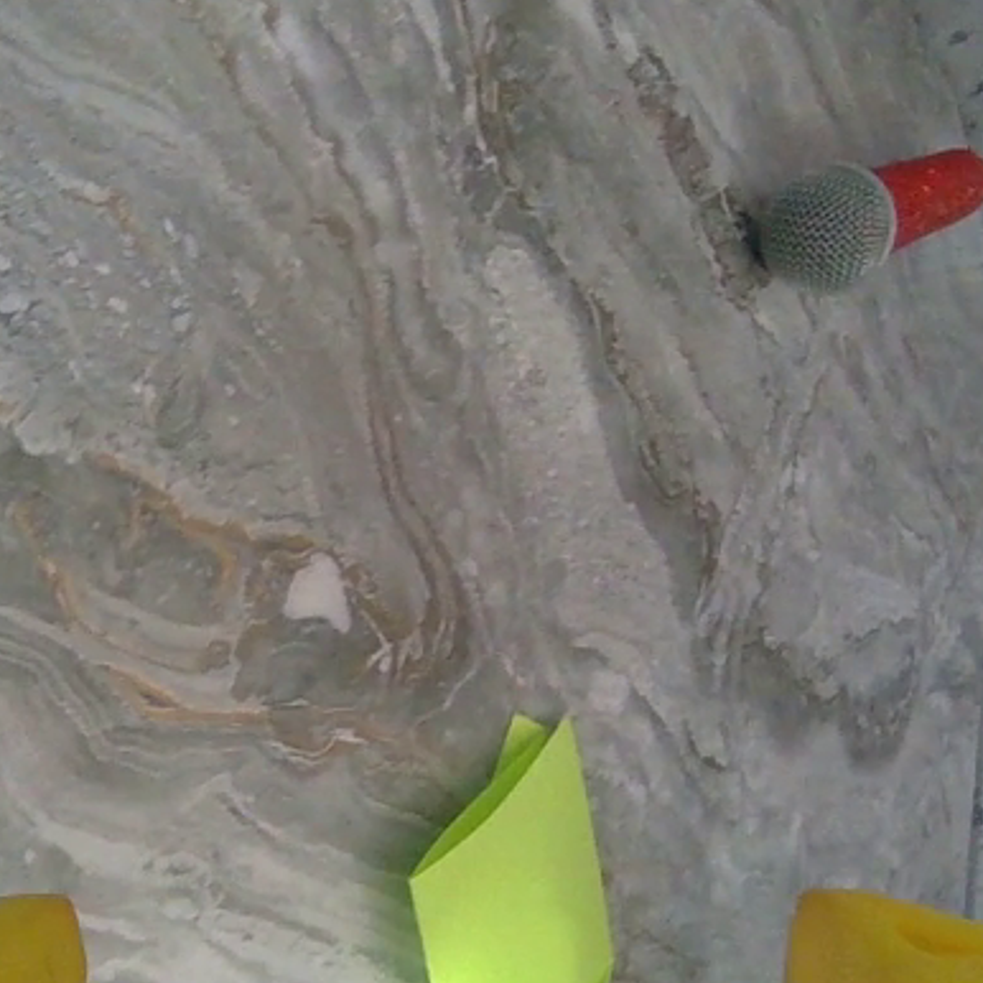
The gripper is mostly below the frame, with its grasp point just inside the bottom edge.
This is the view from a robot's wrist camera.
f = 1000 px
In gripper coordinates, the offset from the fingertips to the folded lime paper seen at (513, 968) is 24 mm to the right, 153 mm down and 140 mm forward.
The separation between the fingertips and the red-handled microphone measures 389 mm.
